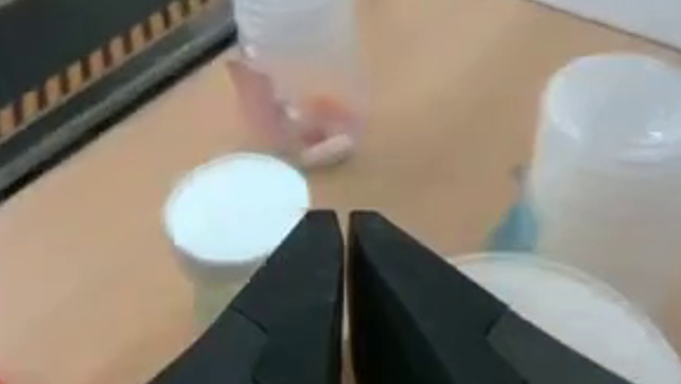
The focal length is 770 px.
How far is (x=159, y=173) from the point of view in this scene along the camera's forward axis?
0.232m

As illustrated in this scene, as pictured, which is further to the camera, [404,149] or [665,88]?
[404,149]

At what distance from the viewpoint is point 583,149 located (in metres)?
0.148

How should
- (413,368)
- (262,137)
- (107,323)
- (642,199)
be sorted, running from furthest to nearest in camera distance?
1. (262,137)
2. (107,323)
3. (642,199)
4. (413,368)

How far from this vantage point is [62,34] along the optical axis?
184.5 cm

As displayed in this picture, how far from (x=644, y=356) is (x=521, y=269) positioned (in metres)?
0.021

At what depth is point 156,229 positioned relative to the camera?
0.709ft

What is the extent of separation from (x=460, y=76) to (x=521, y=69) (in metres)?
0.020

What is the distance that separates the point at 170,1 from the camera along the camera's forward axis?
189.3 centimetres

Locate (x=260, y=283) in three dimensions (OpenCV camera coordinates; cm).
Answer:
(-0.9, 0.9, 8.1)

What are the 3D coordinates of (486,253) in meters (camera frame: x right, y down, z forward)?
(0.037, 0.015, 0.204)

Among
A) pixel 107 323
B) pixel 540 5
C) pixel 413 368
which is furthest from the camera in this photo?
pixel 540 5

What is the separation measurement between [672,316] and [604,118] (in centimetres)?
6.2

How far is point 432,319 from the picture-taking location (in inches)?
2.95

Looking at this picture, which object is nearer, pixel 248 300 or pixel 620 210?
pixel 248 300

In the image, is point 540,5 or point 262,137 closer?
point 262,137

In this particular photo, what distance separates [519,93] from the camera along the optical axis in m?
0.246

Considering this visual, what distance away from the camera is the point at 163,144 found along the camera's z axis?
9.48 inches

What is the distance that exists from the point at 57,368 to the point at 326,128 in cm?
9.8

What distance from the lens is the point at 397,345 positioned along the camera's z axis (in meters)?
0.080

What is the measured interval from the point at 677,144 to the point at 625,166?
0.010m

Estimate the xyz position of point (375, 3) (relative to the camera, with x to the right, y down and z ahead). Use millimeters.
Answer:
(13, -73, 290)

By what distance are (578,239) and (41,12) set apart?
1.998 m
